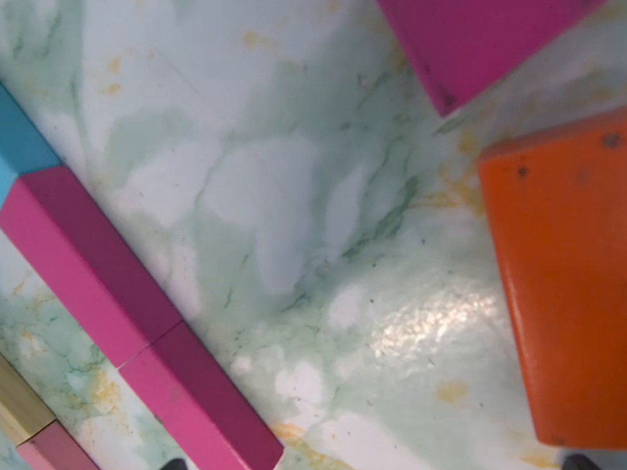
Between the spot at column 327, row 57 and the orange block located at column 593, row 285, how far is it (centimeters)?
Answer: 6.7 centimetres
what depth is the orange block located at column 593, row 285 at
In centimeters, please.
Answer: 5.9 centimetres
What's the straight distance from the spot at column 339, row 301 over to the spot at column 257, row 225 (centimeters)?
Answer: 3.0 centimetres
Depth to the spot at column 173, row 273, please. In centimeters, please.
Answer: 13.3 centimetres
